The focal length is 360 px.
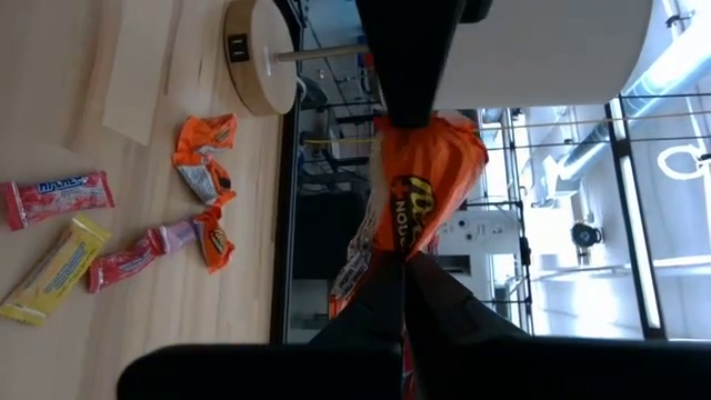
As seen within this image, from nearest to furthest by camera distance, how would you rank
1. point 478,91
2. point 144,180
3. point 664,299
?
point 144,180
point 478,91
point 664,299

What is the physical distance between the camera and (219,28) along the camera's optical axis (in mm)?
385

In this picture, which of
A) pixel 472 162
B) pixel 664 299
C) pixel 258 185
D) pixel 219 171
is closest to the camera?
pixel 472 162

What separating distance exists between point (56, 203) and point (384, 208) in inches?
8.00

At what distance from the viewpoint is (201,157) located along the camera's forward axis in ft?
1.074

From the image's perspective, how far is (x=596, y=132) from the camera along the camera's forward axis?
3712mm

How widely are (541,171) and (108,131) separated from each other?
14.130 ft

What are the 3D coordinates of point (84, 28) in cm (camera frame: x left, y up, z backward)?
(17.7, 11.2, -23.1)

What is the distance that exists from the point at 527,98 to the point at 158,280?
402 millimetres

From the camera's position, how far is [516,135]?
409.6cm

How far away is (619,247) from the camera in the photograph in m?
3.533

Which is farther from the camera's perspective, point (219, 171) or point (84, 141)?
point (219, 171)

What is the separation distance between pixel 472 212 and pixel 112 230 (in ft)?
13.034

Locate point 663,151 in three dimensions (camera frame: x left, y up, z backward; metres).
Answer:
(-2.881, 0.468, -3.377)

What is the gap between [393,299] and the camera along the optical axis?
7.3 centimetres

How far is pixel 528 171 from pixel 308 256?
9.144ft

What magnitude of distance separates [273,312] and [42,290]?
0.318 meters

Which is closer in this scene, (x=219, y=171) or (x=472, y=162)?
(x=472, y=162)

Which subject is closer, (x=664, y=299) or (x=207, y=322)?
(x=207, y=322)

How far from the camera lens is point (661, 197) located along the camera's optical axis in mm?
3385

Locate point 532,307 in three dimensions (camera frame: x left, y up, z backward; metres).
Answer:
(-1.913, -1.166, -3.953)

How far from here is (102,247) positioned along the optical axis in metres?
0.238

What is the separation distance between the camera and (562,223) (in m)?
3.829
